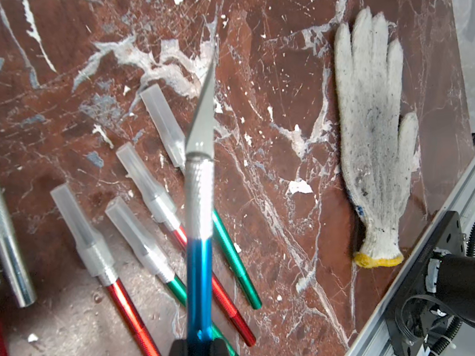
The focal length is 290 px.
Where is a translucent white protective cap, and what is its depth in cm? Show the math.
Location: (149, 253)
Edges: (112, 200), (169, 281)
Size in the image = sqrt((169 - 112)^2 + (281 - 200)^2) = 99 px
True size: about 4.9 cm
Distance = focal length * true size / size in the image = 290 * 4.9 / 99 = 14.4 cm
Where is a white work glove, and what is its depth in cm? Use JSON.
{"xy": [375, 142], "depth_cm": 27.6}
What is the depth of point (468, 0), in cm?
44.4
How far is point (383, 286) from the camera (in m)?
0.295
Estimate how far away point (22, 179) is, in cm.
12.4
